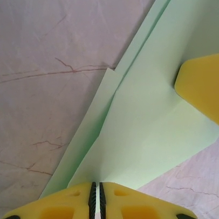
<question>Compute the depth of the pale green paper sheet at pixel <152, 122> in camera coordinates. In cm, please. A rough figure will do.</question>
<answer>Maybe 10cm.</answer>
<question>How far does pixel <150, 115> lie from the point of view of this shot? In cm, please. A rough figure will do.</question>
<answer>Depth: 10cm.</answer>
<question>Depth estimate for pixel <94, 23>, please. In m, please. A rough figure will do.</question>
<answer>Looks like 0.07m.</answer>
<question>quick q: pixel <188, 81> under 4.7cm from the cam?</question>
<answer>no</answer>
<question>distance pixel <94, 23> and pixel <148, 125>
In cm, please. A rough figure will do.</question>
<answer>Best guess: 5cm.</answer>
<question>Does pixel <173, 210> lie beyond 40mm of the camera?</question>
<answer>yes</answer>
